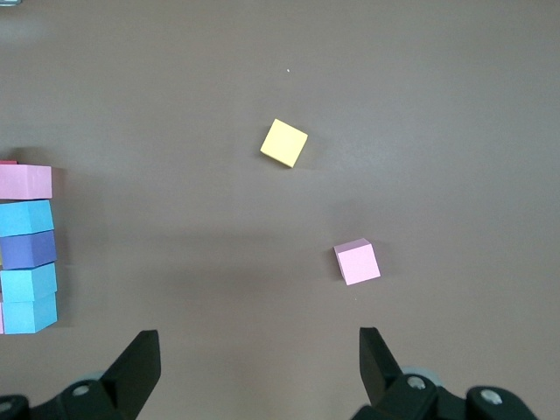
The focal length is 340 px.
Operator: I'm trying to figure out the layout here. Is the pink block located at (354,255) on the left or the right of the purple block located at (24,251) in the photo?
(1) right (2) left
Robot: 1
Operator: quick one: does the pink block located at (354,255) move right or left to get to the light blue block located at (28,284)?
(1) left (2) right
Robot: 1
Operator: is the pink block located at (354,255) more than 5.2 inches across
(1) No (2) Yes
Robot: 1
